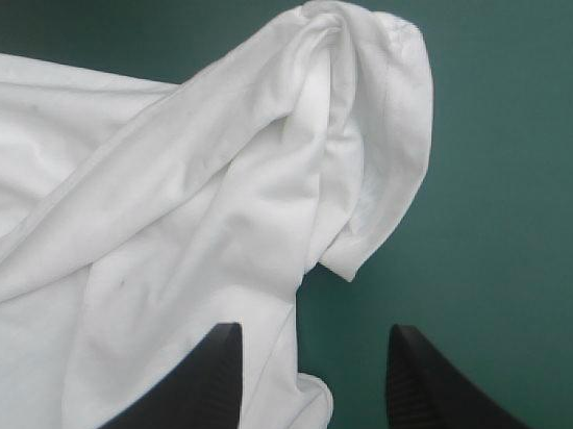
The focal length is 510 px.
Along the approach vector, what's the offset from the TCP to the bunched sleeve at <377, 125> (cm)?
15.7 cm

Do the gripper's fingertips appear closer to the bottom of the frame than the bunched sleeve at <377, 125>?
yes

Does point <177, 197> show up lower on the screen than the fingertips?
no

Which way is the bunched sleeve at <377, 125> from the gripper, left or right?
right

